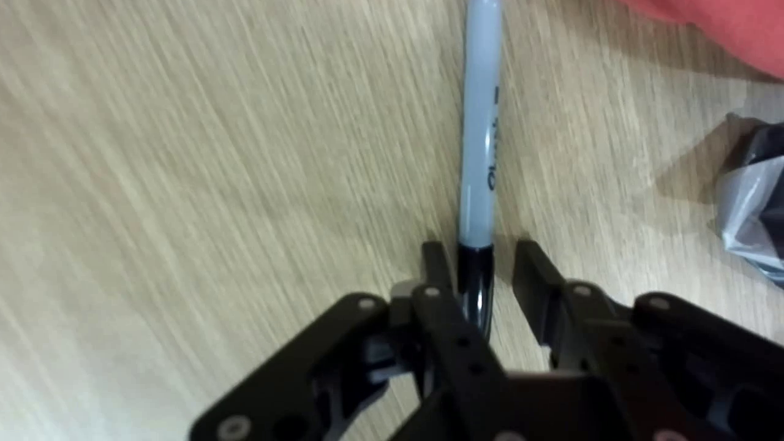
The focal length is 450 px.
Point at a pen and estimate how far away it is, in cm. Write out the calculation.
Position in the image: (474, 230)
Endpoints: (462, 168), (496, 169)
Apparent span = √((496 − 462)² + (169 − 168)²) = 34 px
Physical span ≈ 1.1 cm
Distance = focal length × physical span / apparent span = 450 × 1.1 / 34 = 14.6 cm
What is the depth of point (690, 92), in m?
0.14
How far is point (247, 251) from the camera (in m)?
0.16
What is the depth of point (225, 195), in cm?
15.3
